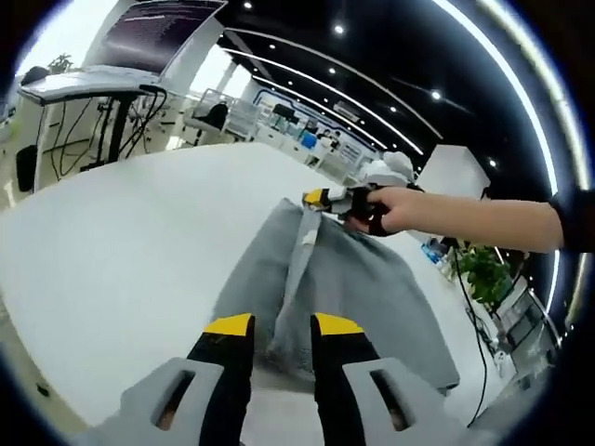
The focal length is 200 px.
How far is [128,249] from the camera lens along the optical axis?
0.13 metres

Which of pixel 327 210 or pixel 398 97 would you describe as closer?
pixel 327 210

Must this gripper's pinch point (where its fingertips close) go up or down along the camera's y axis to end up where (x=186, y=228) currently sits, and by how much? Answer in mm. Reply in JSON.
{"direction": "up", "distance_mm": 49}

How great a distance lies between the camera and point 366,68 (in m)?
2.56

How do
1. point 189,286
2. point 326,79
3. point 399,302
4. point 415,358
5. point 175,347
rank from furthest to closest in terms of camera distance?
point 326,79 > point 399,302 > point 415,358 > point 189,286 > point 175,347

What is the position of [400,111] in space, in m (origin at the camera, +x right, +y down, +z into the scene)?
(2.573, -2.704, 3.559)

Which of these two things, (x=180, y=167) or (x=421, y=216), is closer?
(x=421, y=216)

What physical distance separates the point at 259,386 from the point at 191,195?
0.808ft

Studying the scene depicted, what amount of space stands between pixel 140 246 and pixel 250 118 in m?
2.86

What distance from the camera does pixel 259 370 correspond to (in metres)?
0.11

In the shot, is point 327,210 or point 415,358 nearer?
point 415,358

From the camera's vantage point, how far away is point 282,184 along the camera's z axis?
51.7 centimetres

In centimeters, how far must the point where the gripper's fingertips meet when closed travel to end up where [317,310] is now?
8.2

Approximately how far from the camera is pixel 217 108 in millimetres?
2148

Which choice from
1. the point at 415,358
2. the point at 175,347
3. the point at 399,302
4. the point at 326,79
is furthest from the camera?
the point at 326,79

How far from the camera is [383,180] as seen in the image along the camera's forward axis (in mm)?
273

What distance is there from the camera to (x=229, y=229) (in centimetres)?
23.5

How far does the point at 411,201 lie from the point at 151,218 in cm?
30.6

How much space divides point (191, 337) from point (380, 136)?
632.8 cm

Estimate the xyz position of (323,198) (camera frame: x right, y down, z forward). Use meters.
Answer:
(0.056, -0.048, 0.333)

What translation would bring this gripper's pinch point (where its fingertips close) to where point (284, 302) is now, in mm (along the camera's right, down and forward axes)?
(-4, 22, 55)

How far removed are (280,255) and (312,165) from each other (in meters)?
2.75

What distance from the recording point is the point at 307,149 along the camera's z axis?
3.16m

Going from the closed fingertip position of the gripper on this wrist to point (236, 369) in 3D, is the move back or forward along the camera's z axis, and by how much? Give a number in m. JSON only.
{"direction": "back", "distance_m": 0.066}

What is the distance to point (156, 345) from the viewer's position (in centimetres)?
8.8

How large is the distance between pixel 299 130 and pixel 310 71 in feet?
6.25

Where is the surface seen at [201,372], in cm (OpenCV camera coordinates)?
(-3.3, 5.3, 5.2)
